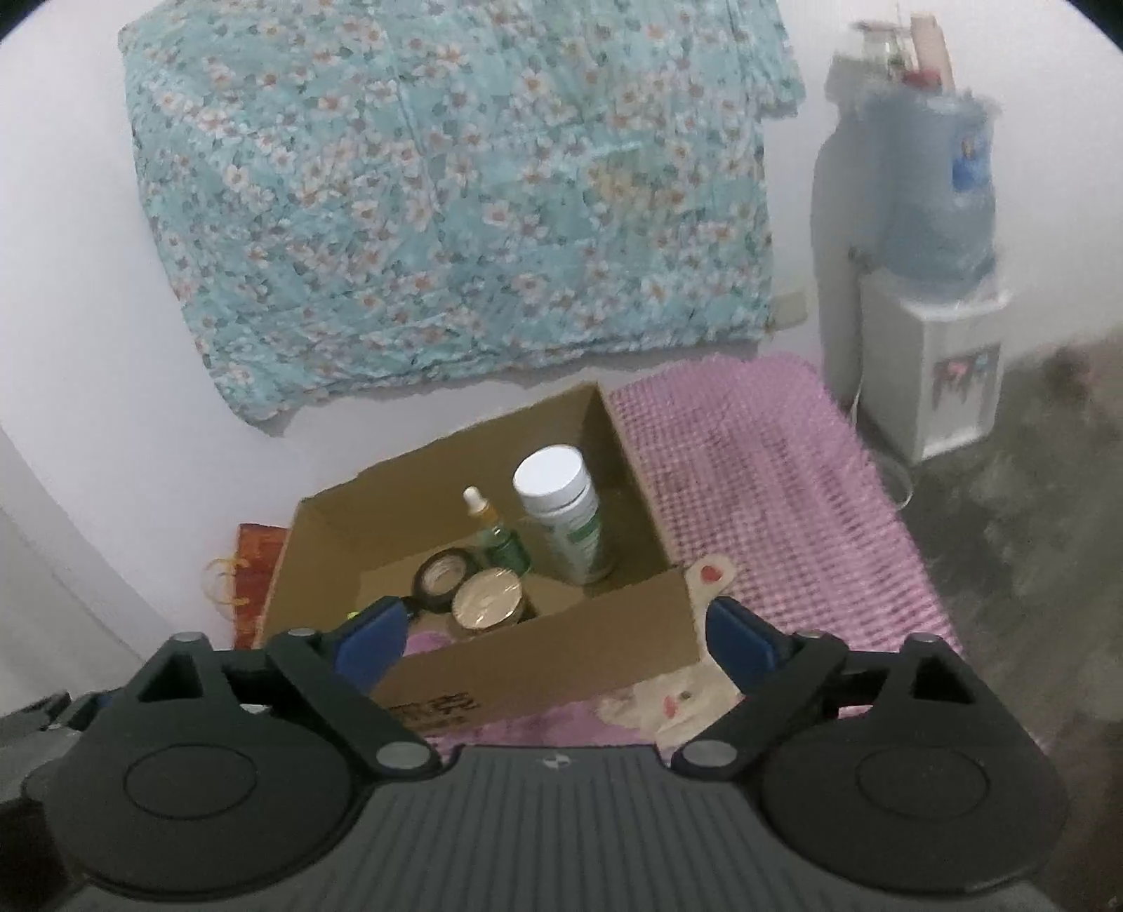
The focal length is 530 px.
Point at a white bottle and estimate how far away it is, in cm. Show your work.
Pixel: (555, 489)
Edge pixels: (542, 525), (599, 502)
Size in the image = √((599 - 542)² + (525 - 502)²) = 61 px
Actual size ≈ 4.3 cm
Distance from the camera = focal length · actual size / size in the image = 530 · 4.3 / 61 = 37.4 cm
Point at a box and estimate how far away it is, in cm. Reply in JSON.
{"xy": [360, 539], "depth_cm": 48.8}
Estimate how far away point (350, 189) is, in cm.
79.4
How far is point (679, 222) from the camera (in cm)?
85.7
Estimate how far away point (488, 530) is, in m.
0.410
